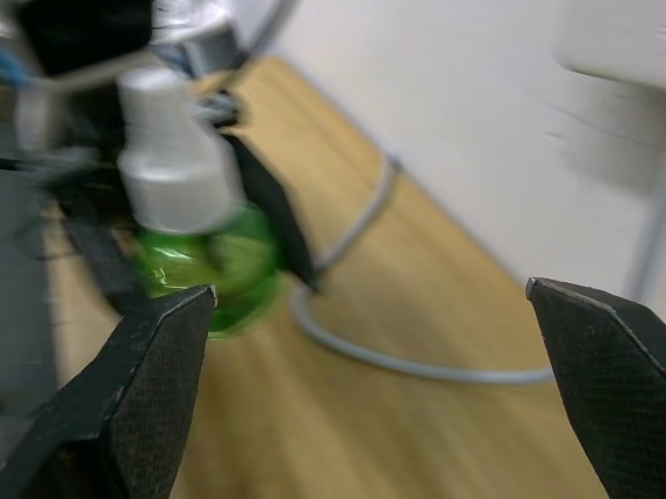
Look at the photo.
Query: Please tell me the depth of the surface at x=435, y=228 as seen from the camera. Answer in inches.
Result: In camera coordinates, the surface at x=435, y=228 has a depth of 14.2 in.
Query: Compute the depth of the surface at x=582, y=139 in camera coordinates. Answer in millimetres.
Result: The surface at x=582, y=139 is at a depth of 227 mm.
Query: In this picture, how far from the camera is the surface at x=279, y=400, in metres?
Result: The depth of the surface at x=279, y=400 is 0.276 m.
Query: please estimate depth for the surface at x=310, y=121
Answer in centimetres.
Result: The surface at x=310, y=121 lies at roughly 48.8 cm from the camera.
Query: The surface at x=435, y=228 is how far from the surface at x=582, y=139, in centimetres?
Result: The straight-line distance between the surface at x=582, y=139 and the surface at x=435, y=228 is 14.8 cm.
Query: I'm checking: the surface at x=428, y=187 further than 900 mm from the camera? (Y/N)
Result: N.
